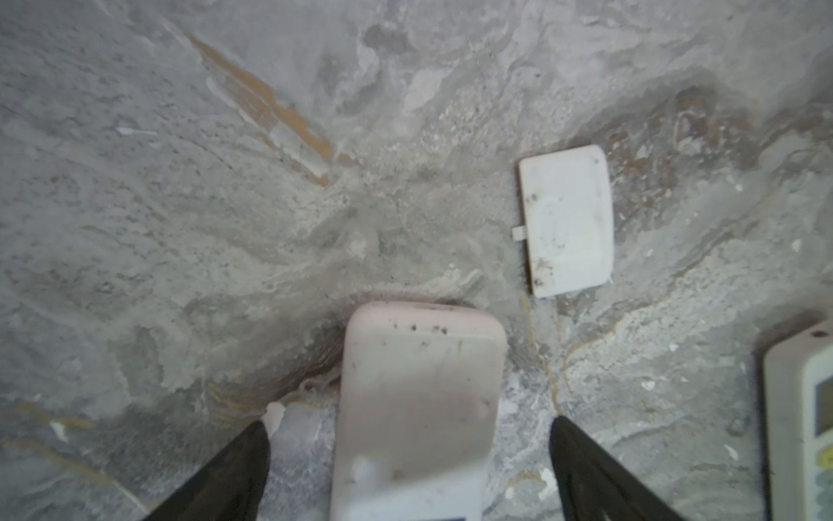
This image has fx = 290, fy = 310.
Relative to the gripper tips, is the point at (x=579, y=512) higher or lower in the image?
lower

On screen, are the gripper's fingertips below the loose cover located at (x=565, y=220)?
yes

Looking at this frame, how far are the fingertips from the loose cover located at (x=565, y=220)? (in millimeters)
90

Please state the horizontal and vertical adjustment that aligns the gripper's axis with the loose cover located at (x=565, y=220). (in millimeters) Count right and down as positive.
[59, -55]

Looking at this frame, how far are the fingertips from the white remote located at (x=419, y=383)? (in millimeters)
19

